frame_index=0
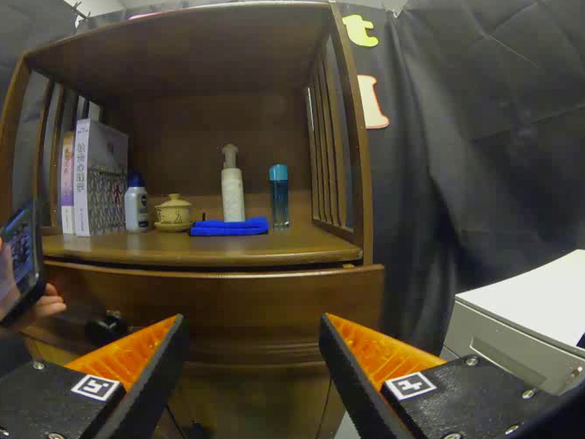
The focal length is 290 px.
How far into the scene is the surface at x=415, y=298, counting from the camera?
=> approximately 1090 millimeters
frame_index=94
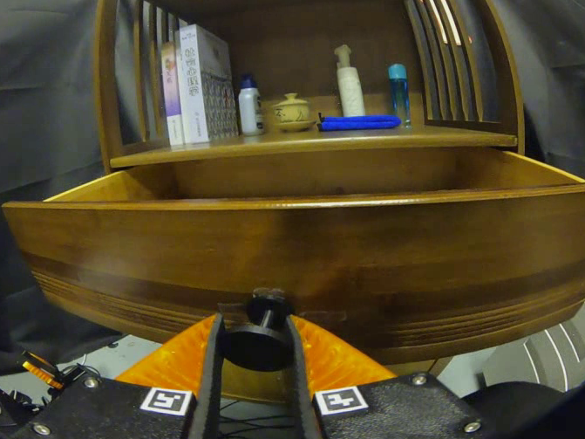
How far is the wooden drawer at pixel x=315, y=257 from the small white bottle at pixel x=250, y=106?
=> approximately 453 millimeters
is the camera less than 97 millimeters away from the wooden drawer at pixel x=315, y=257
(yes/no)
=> no
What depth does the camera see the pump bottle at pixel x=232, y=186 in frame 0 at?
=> approximately 596 millimeters
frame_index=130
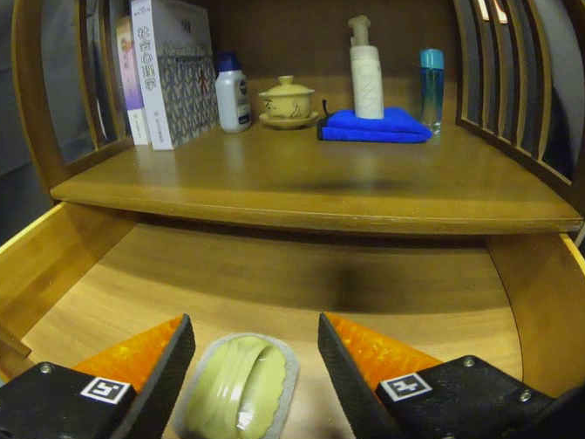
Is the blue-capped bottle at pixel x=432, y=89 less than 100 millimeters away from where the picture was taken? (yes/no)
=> no
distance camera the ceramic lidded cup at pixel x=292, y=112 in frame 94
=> approximately 503 millimeters
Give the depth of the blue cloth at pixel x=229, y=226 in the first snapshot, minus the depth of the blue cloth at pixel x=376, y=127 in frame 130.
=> 183 millimeters
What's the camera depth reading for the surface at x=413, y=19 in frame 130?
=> approximately 346 millimeters
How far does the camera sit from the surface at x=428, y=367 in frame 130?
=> approximately 89 millimeters
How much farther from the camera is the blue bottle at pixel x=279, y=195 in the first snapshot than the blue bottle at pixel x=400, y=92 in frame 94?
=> 120 millimeters
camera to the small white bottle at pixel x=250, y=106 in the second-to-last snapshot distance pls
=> approximately 497 millimeters
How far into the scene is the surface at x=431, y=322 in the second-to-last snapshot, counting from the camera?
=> approximately 153 millimeters
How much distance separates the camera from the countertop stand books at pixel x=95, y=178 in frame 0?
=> approximately 446 millimeters
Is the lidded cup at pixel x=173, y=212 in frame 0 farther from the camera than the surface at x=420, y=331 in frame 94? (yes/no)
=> yes
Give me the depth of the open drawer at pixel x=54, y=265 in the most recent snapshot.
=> approximately 233 millimeters
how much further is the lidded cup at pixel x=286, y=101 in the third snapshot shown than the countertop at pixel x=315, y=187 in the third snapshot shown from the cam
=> approximately 138 millimeters
